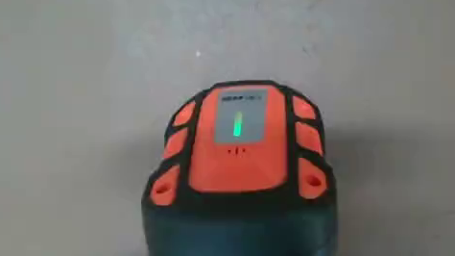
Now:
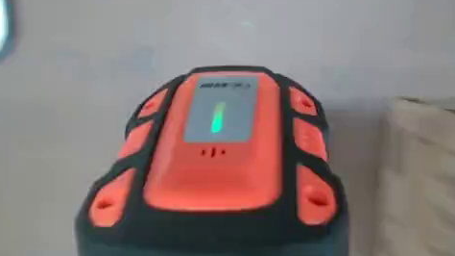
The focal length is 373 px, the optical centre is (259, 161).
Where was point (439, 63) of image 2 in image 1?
out of view
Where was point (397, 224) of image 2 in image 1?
out of view
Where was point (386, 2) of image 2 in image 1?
out of view
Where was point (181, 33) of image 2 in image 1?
out of view
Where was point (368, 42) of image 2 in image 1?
out of view
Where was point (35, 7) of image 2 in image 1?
out of view
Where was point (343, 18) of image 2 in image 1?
out of view
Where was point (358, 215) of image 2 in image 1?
out of view
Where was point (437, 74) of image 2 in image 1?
out of view
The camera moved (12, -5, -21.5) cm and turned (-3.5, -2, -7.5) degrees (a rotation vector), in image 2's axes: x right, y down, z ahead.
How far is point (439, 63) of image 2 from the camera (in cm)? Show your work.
Same point in image 1: out of view, so can't triangulate
Estimated depth ≈ 36.4 cm
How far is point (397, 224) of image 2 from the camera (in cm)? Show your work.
Same point in image 1: out of view, so can't triangulate
Estimated depth ≈ 33.6 cm
